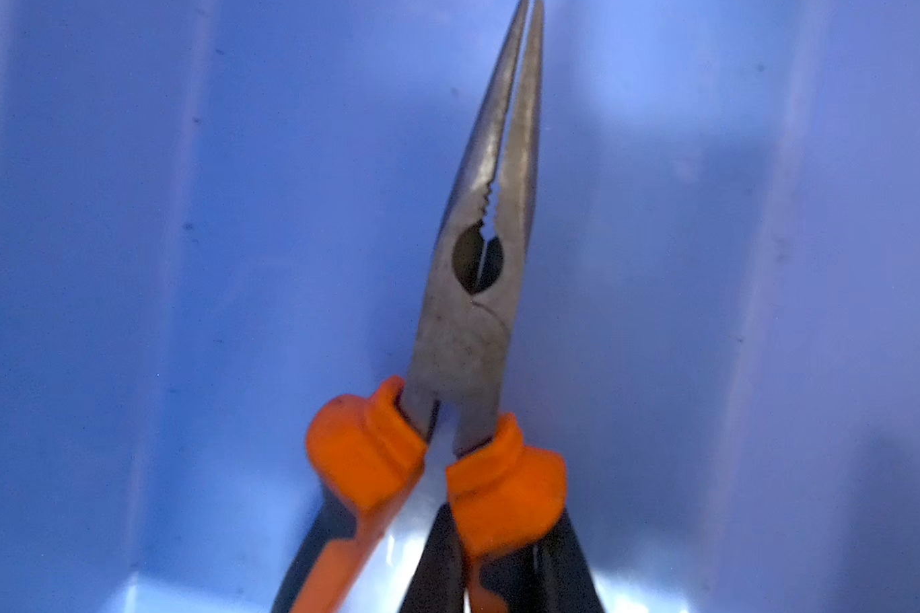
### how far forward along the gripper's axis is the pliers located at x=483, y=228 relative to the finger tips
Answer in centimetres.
Still 1.5 centimeters.

